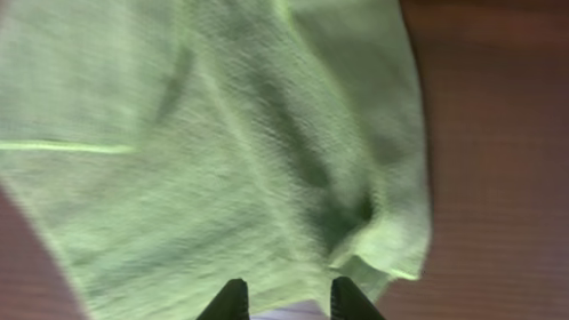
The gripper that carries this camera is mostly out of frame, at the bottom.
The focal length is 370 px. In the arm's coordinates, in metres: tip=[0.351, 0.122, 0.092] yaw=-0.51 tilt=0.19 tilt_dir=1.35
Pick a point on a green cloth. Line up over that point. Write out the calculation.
Green cloth: at (187, 118)
Where the gripper would land: (296, 190)
Gap right in the picture ≈ -0.055 m
Gap up in the picture ≈ 0.038 m
Picture right, in the arm's axes = (cos(yaw), sin(yaw)) = (cos(-0.51), sin(-0.51)) = (0.873, -0.488)
Picture up, in the arm's axes = (-sin(yaw), cos(yaw)) = (0.488, 0.873)
Move = gap right × picture right + gap up × picture up = -0.055 × (0.873, -0.488) + 0.038 × (0.488, 0.873) = (-0.029, 0.060) m
Goal = tip + move = (0.351, 0.122) + (-0.029, 0.060) = (0.322, 0.182) m
Distance to move = √((-0.029)² + 0.060²) = 0.067 m
Already lined up (within 0.02 m)? 0.067 ≥ 0.02, so no
